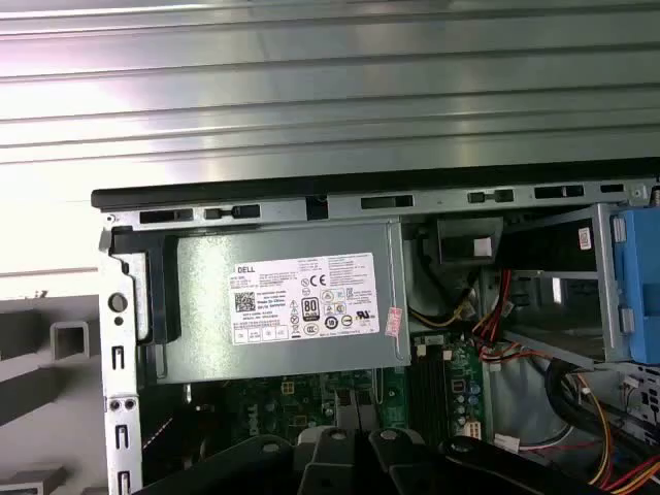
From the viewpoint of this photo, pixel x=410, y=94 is 385 mm away.
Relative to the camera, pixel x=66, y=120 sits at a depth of 373 mm.
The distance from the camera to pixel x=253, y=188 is 206 mm.
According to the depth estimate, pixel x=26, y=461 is 353 mm from the camera.
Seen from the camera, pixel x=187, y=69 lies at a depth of 378 mm.
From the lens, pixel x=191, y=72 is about 378 mm away.
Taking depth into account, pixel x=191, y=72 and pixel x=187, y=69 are 5 mm apart.
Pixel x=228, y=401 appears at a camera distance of 349 mm.
